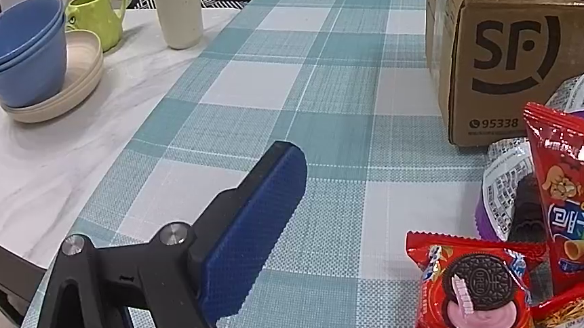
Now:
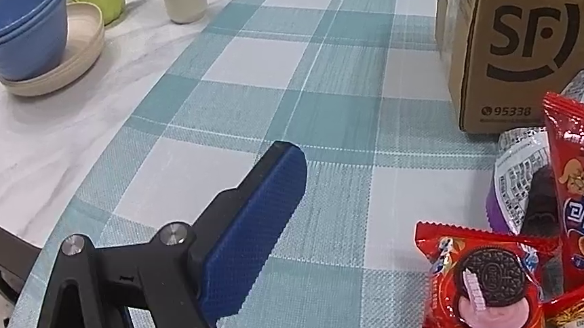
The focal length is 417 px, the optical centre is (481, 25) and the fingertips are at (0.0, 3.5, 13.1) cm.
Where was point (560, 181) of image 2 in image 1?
[543, 188]
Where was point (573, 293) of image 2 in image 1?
[561, 296]
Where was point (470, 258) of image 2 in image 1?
[459, 264]
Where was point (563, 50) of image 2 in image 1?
[546, 61]
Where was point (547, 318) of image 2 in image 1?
[536, 321]
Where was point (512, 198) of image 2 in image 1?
[499, 206]
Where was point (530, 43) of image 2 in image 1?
[513, 55]
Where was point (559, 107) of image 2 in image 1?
[539, 116]
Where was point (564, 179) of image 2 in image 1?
[547, 186]
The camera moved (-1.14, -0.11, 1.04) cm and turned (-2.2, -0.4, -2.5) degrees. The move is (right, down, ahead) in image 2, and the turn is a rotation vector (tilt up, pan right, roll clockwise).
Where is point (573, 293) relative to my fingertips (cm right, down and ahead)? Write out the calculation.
In image 1: (561, 296)
Lens distortion: too large to triangulate
Estimated depth ≈ 20.2 cm
Right of the camera ≈ 5.4 cm
Down from the camera ≈ 15.7 cm
Offset = (right, down, depth) - fingertips = (5.4, 15.7, 20.2) - (0.0, 3.5, 13.1) = (5.4, 12.2, 7.1) cm
Would closing now pinch that exact spot? no
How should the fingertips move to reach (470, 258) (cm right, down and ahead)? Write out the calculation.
In image 1: (459, 264)
Lens distortion: too large to triangulate
Estimated depth ≈ 19.7 cm
Right of the camera ≈ -0.6 cm
Down from the camera ≈ 12.4 cm
Offset = (right, down, depth) - fingertips = (-0.6, 12.4, 19.7) - (0.0, 3.5, 13.1) = (-0.6, 8.9, 6.6) cm
Would closing now pinch that exact spot? no
